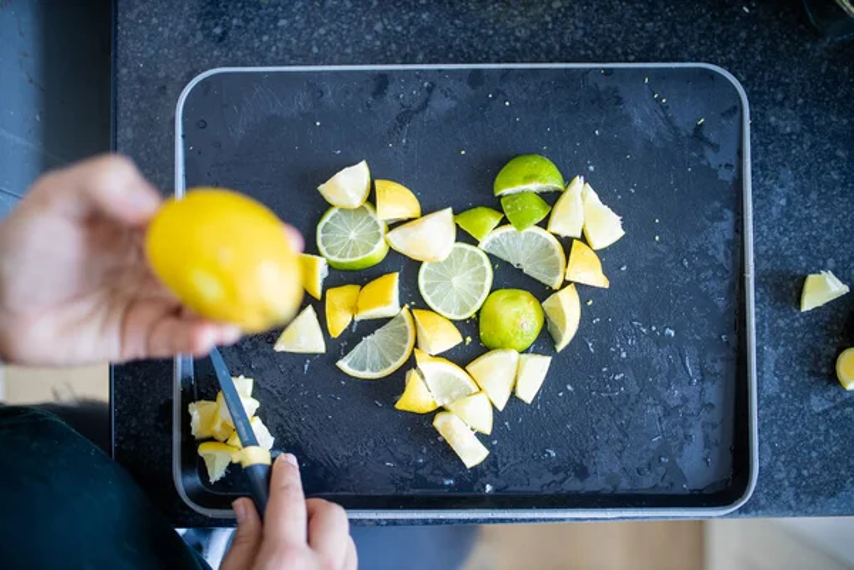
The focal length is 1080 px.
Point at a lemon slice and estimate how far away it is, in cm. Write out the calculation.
Location: (528, 252)
Opposite edges: (490, 234), (565, 268)
Size in pixels = √((565 − 490)² + (268 − 234)²) = 82 px
Actual size ≈ 5.6 cm
Depth = focal length × actual size / size in pixels = 1080 × 5.6 / 82 = 73.8 cm
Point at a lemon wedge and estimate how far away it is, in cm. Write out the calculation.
Location: (382, 349)
Opposite edges: (348, 374), (414, 325)
Size in pixels = √((414 − 348)² + (374 − 325)²) = 82 px
Actual size ≈ 5.6 cm
Depth = focal length × actual size / size in pixels = 1080 × 5.6 / 82 = 73.8 cm
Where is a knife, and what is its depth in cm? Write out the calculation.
Location: (246, 436)
Opposite edges: (215, 349), (262, 517)
Size in pixels = √((262 − 215)² + (517 − 349)²) = 174 px
Actual size ≈ 10.9 cm
Depth = focal length × actual size / size in pixels = 1080 × 10.9 / 174 = 67.7 cm
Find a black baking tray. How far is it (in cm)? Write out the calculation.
Location: (626, 342)
Opposite edges: (178, 184), (750, 359)
Size in pixels = √((750 − 178)² + (359 − 184)²) = 598 px
Actual size ≈ 41.1 cm
Depth = focal length × actual size / size in pixels = 1080 × 41.1 / 598 = 74.2 cm
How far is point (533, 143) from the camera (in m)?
0.742
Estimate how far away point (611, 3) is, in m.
0.760
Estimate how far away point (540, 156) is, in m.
0.738
